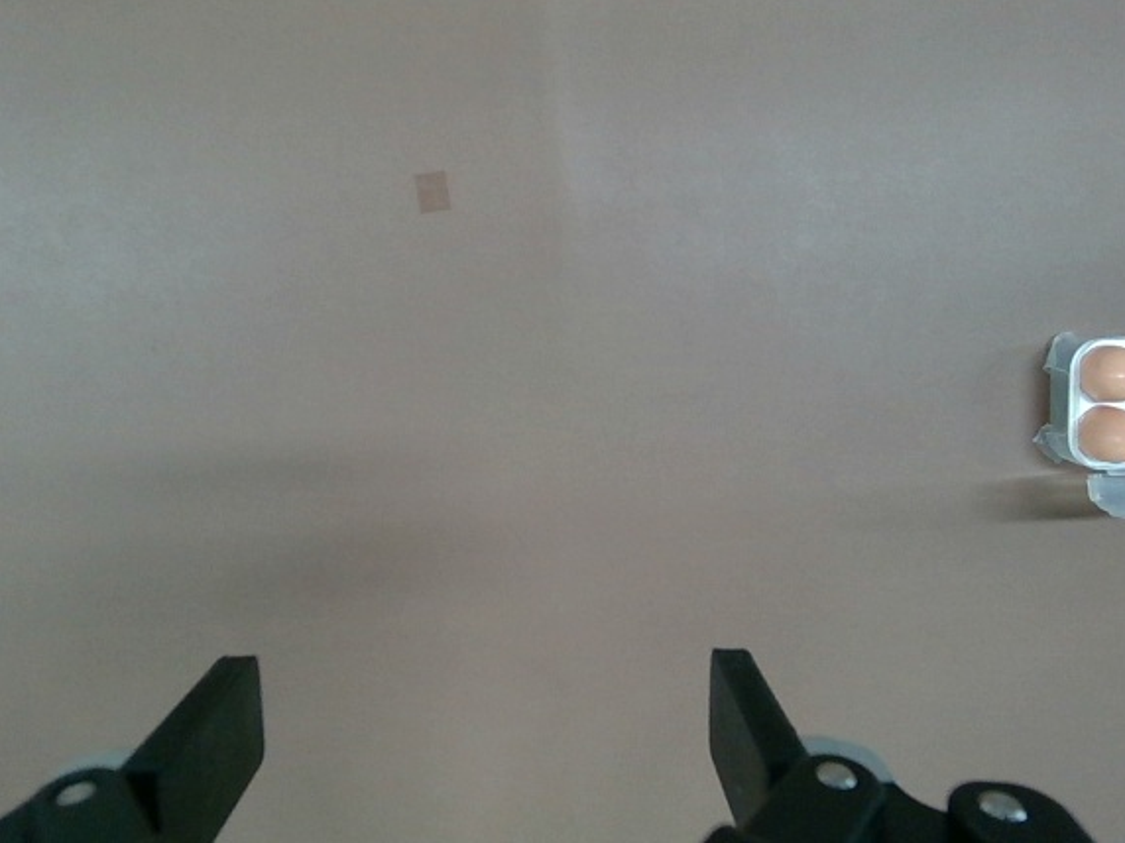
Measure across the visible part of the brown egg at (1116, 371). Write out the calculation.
True span ≈ 3.9 cm
Edge pixels: (1116, 346), (1116, 399)
Span in the image = 399 - 346 = 53 px
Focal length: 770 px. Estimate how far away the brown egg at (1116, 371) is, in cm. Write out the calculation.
Distance from the camera = focal length · true span / span in the image = 770 · 3.9 / 53 = 56.7 cm
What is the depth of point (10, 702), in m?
0.619
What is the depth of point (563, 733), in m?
0.623
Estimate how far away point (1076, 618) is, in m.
0.614
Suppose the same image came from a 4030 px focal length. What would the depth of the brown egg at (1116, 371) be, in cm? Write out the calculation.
Distance from the camera = focal length · true span / span in the image = 4030 · 3.9 / 53 = 296.5 cm
